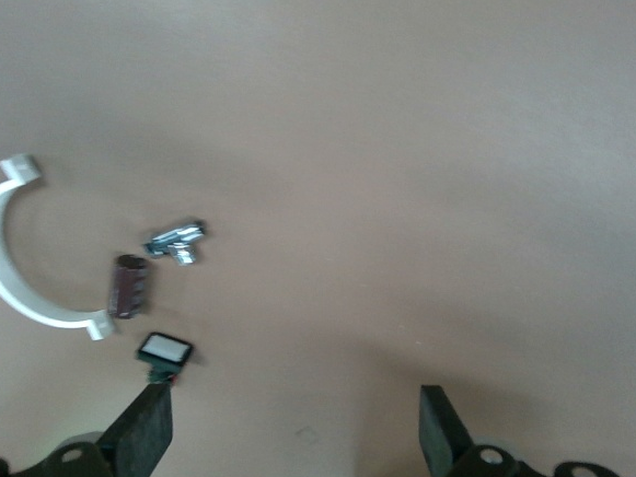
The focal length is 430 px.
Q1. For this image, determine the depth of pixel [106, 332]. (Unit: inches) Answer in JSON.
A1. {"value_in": 17.8}

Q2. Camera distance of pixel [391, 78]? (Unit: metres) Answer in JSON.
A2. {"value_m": 0.354}

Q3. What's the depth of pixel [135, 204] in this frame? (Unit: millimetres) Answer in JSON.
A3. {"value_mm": 415}

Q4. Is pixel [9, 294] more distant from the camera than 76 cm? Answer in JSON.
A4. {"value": false}

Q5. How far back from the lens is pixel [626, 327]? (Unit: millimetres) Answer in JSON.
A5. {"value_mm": 401}

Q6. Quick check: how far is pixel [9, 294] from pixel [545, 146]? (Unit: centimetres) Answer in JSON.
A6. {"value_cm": 54.0}

